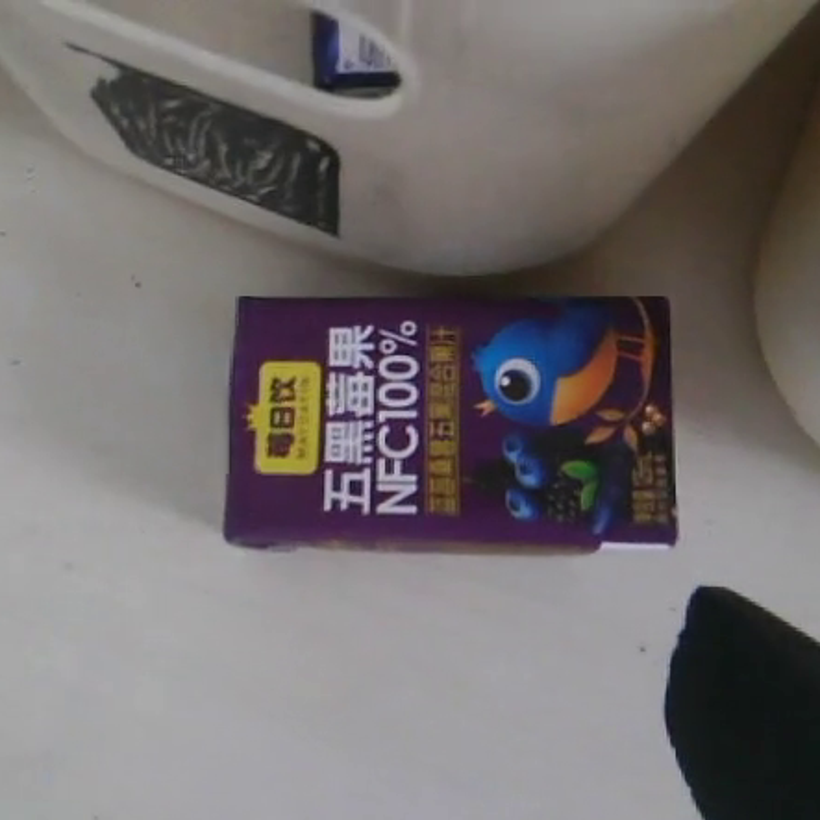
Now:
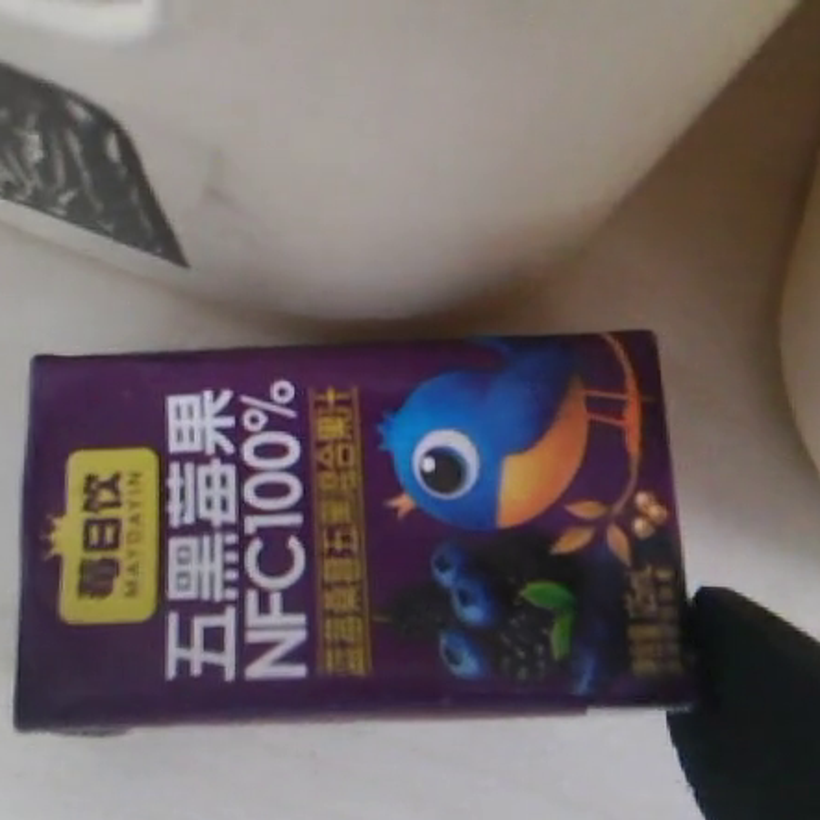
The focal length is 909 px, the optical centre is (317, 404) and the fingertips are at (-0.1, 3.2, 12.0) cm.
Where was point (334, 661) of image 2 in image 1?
[435, 505]
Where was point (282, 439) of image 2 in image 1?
[406, 360]
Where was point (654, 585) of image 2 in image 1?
[652, 465]
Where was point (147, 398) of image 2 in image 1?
[315, 329]
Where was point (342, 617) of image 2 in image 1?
[441, 478]
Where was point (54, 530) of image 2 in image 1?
[250, 413]
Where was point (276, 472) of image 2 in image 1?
[401, 382]
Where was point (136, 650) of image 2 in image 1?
[304, 492]
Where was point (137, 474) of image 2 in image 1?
[307, 379]
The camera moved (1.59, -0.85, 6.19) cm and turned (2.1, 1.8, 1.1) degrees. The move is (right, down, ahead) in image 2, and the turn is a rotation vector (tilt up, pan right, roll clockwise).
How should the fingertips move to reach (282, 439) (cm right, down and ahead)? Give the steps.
Same point in image 1: (406, 360)
Lens distortion: small
With the camera's turn undone = (406, 360) rotated by (-2.1, -1.8, -1.1) degrees = (377, 392)
Shift in x = 377 - 282 = 95 px
Pixels from centre = 377 - 317 = 60 px
Depth = (focal length · move right - pixels from centre · move ahead) / shift = (909 · 1.59 - 60 · 6.19) / 95 = (1445.31 - 371.4) / 95 = 1073.91 / 95 = 11.3 cm
Right of the camera = (x - centre x) · depth / focal length = (282 - 317) · 11.3 / 909 = -0.4 cm
Down from the camera = (y - centre y) · depth / focal length = (439 - 404) · 11.3 / 909 = 0.4 cm
Offset = (right, down, depth) - fingertips = (-0.4, 0.4, 11.3) - (-0.1, 3.2, 12.0) = (-0.3, -2.8, -0.7) cm
If I closed now, would that point be between the fingertips? no
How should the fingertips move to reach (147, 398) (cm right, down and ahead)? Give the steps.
Same point in image 1: (315, 329)
Lens distortion: small
With the camera's turn undone = (315, 329) rotated by (-2.1, -1.8, -1.1) degrees = (285, 363)
Shift in x = 285 - 147 = 138 px
Pixels from centre = 285 - 317 = -32 px
Depth = (focal length · move right - pixels from centre · move ahead) / shift = (909 · 1.59 - (-32) · 6.19) / 138 = (1445.31 - (-198.08)) / 138 = 1643.39 / 138 = 11.9 cm
Right of the camera = (x - centre x) · depth / focal length = (147 - 317) · 11.9 / 909 = -2.2 cm
Down from the camera = (y - centre y) · depth / focal length = (398 - 404) · 11.9 / 909 = -0.1 cm
Offset = (right, down, depth) - fingertips = (-2.2, -0.1, 11.9) - (-0.1, 3.2, 12.0) = (-2.1, -3.3, -0.1) cm
If I closed now, would that point be between the fingertips? no
